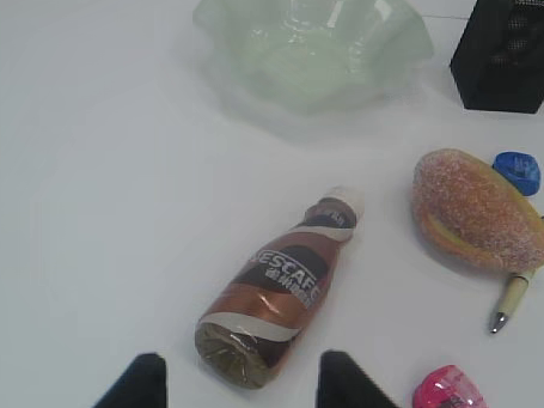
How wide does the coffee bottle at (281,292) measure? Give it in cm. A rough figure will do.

5 centimeters

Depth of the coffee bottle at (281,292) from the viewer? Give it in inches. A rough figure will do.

14 inches

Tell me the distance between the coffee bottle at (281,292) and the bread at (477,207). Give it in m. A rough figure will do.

0.16 meters

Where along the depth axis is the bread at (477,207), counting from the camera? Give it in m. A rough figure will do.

0.41 meters

